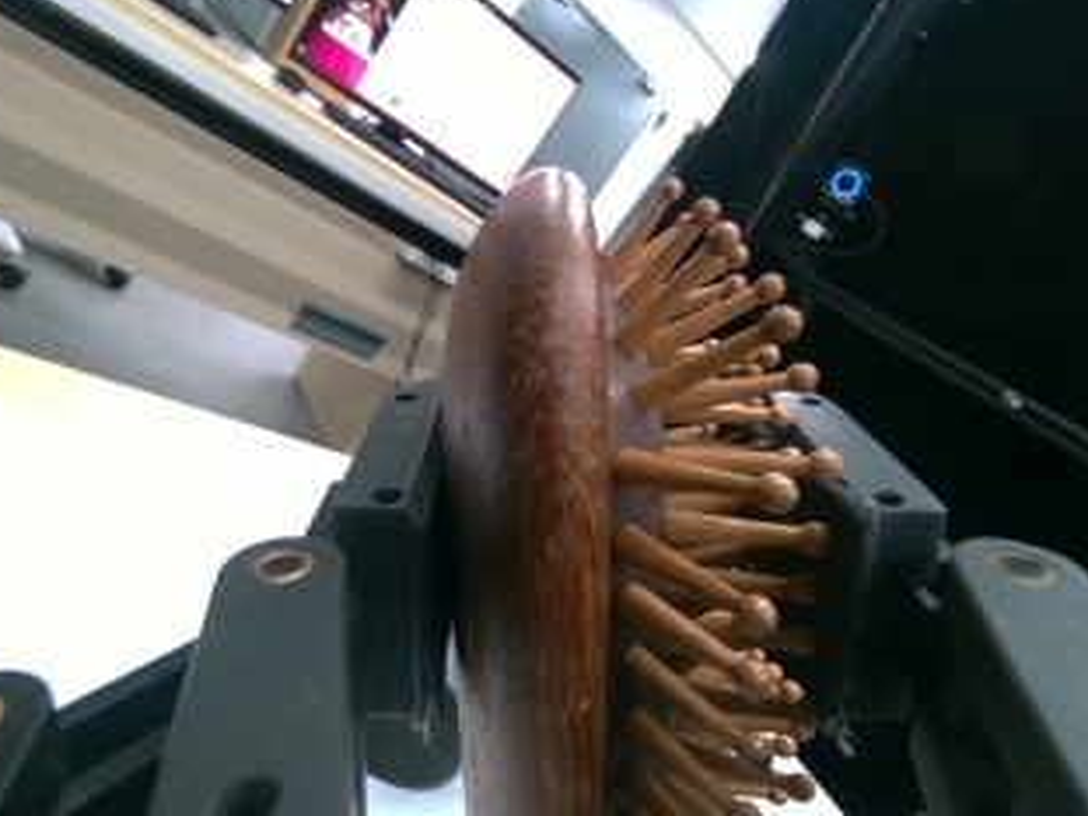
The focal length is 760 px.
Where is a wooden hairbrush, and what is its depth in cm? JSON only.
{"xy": [638, 548], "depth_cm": 8.4}
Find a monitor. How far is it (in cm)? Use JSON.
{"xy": [411, 50], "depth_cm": 171.7}
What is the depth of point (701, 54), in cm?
515.1
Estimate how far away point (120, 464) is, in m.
0.400
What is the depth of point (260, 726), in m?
0.054
